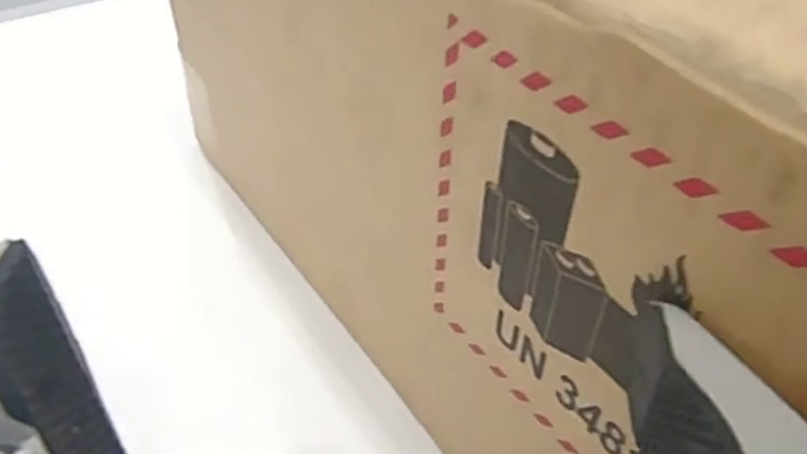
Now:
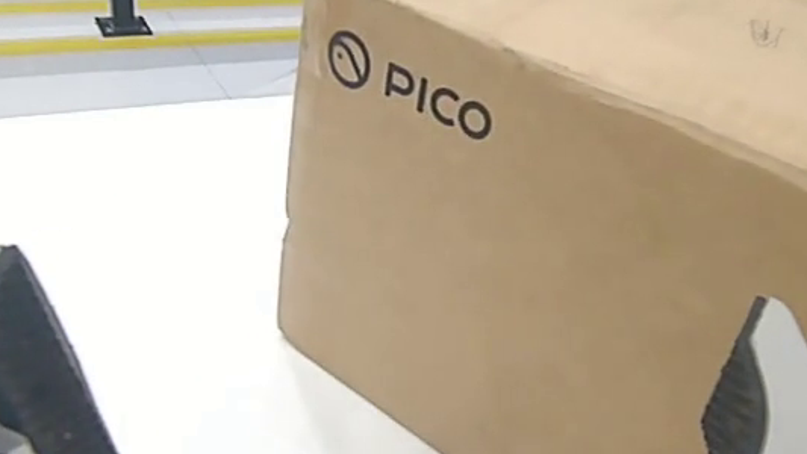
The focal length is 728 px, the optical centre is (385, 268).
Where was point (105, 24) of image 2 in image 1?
out of view
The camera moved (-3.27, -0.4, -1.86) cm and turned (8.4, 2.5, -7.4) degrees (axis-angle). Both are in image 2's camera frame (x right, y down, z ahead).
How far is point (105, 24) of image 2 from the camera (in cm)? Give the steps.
Match in image 1: out of view, so can't triangulate
Estimated depth ≈ 207.0 cm
